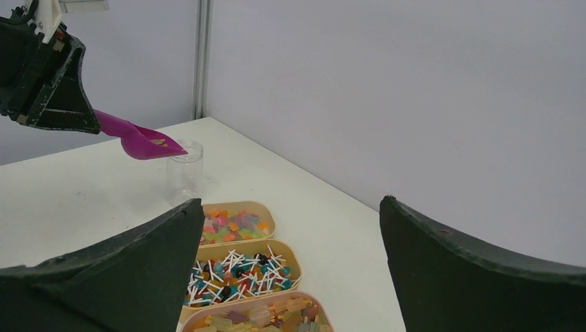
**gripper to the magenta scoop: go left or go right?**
Left, I think.

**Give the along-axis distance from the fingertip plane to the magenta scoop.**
The magenta scoop is 22 centimetres ahead.

